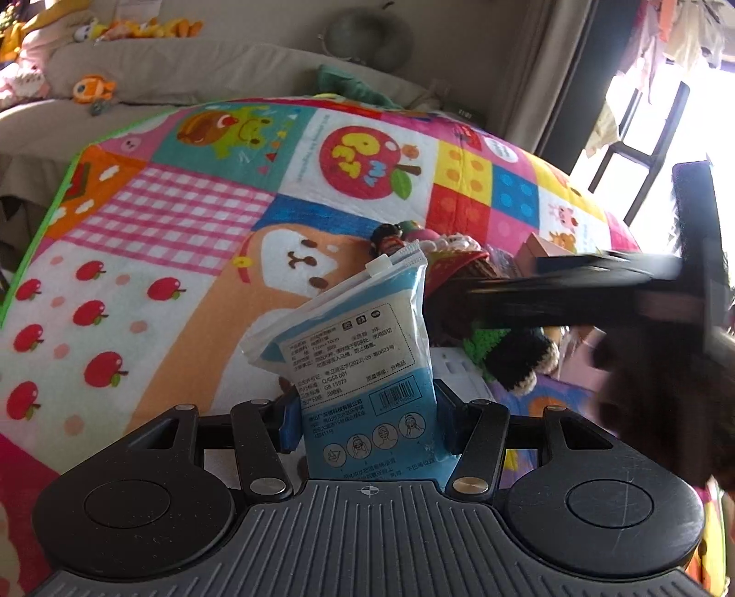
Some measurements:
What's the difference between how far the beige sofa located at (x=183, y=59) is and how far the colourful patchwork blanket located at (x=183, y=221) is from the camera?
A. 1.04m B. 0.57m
B

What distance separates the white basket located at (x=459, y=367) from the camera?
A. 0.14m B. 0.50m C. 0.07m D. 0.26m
D

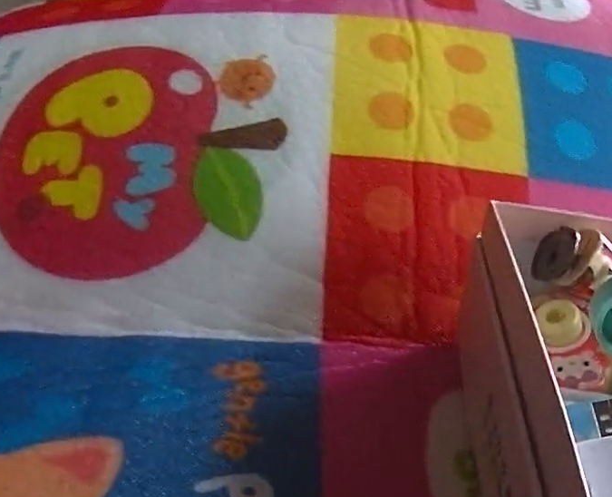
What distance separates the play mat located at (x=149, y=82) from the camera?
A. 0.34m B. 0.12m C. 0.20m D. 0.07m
A

